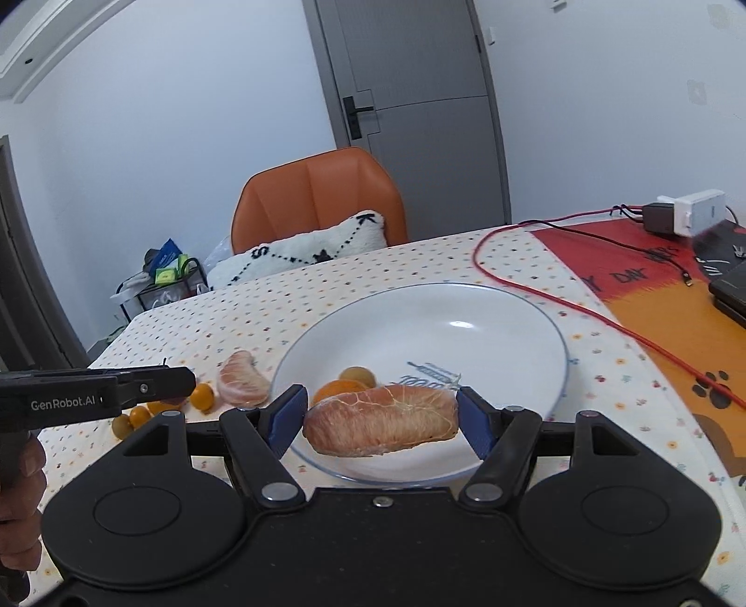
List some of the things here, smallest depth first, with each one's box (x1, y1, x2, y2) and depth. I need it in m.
1. black electronic device: [36, 386, 725, 607], 0.045 m
2. orange fruit: [311, 379, 367, 406], 0.214 m
3. orange fruit: [111, 414, 134, 440], 0.257 m
4. white plate: [271, 283, 567, 486], 0.268 m
5. orange fruit: [129, 405, 152, 429], 0.269 m
6. orange fruit: [146, 401, 180, 416], 0.274 m
7. orange fruit: [190, 383, 214, 413], 0.281 m
8. white black pillow: [207, 210, 387, 288], 0.872 m
9. orange leather chair: [231, 147, 408, 254], 0.949 m
10. gray door: [317, 0, 505, 240], 1.575 m
11. black metal rack: [116, 257, 209, 323], 1.815 m

